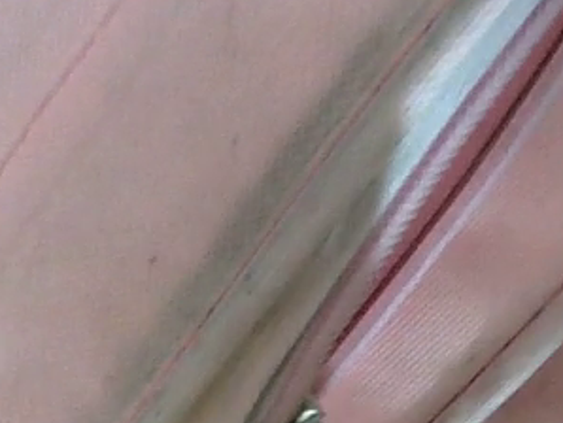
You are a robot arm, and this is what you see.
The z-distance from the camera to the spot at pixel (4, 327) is 4.2 in.
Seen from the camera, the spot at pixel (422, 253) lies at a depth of 4.4 in.
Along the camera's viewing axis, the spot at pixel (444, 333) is 4.4 in out.
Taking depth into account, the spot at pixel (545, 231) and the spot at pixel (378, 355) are 1.2 in apart.
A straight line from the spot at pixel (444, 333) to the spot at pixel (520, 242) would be 0.7 in long.
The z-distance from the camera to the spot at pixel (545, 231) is 4.4 in.
